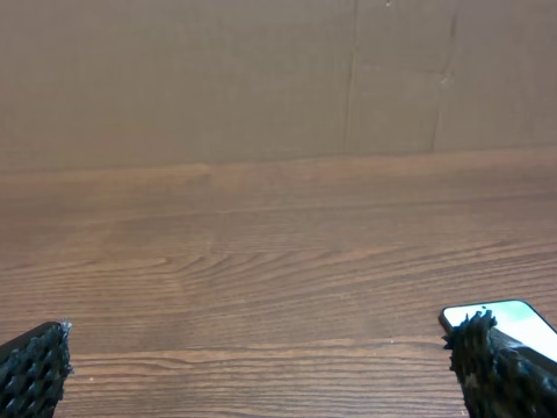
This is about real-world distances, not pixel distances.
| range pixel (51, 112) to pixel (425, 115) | 57.8 cm |
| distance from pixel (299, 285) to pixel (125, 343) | 16.1 cm |
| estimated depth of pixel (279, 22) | 52.6 cm |
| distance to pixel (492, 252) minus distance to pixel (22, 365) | 32.6 cm |
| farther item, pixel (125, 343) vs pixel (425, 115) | pixel (425, 115) |
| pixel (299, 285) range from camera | 35.8 cm |
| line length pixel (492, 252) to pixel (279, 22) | 39.5 cm |
